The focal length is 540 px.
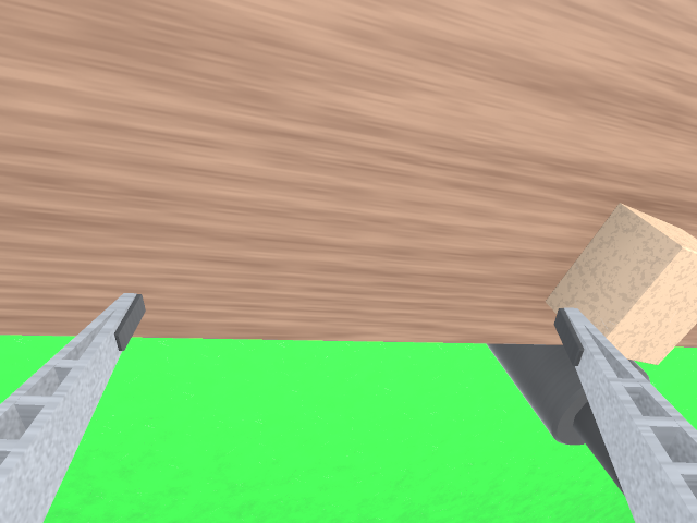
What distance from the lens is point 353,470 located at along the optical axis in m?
1.732

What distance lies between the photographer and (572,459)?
2150 mm

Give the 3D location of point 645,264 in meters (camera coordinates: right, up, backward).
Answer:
(0.170, -0.002, -0.308)

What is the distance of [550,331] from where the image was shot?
0.386 metres

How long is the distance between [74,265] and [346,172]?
0.134 metres

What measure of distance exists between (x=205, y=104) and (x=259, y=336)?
13.6cm

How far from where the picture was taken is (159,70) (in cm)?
21.2

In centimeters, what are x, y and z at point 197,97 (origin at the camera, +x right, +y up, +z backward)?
(-6.2, 6.8, -22.2)

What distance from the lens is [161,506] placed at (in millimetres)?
1546

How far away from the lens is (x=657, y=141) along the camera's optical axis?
31.2cm

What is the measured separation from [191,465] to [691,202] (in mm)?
1440

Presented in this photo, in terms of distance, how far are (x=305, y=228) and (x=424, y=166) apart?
0.224ft

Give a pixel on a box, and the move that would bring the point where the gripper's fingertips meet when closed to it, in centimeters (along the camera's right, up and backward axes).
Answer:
(635, 284), offset (16.5, -0.2, -17.7)

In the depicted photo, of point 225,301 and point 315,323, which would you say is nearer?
point 225,301

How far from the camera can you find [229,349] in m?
1.282

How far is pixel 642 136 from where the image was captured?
1.005 ft

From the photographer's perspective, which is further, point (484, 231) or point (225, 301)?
point (484, 231)

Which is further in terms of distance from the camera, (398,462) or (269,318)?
(398,462)
